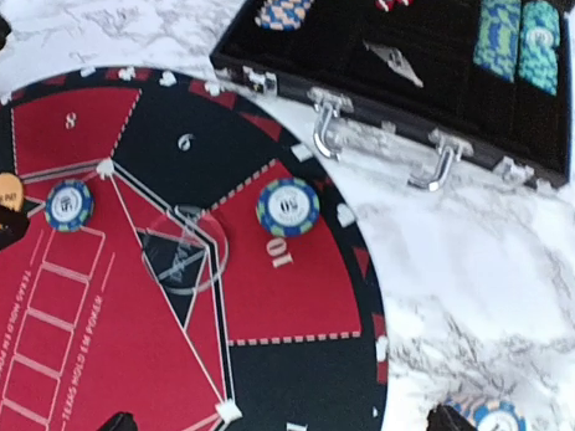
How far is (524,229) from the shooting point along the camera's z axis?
30.2 centimetres

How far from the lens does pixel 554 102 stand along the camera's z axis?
30.8 cm

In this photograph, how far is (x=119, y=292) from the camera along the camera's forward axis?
0.28 m

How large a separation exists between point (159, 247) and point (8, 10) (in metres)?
0.37

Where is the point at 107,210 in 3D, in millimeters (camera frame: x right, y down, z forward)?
(-136, -4, 306)

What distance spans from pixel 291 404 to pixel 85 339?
150mm

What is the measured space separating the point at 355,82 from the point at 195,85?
5.28 inches

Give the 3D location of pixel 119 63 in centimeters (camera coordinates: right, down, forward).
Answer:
(-15.3, -13.9, 35.7)

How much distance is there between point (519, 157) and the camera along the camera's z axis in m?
0.28

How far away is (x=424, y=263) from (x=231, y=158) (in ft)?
0.53

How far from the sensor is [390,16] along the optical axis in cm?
35.5

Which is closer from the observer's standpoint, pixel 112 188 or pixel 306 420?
pixel 306 420

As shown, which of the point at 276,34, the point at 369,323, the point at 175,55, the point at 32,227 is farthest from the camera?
the point at 175,55

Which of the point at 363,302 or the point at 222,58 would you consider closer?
the point at 363,302

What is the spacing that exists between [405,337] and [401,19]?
0.27 meters

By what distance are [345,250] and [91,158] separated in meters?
0.21

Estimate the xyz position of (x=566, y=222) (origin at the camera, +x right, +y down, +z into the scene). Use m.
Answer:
(0.231, 0.006, 0.304)

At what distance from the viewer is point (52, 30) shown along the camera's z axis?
1.237 feet

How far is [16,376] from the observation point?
0.854 ft

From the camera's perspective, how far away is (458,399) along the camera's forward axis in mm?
258

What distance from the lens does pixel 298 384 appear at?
264mm

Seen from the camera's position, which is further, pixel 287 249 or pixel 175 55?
pixel 175 55

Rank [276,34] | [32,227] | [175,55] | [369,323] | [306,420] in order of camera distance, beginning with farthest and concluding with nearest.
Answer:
[175,55], [276,34], [32,227], [369,323], [306,420]
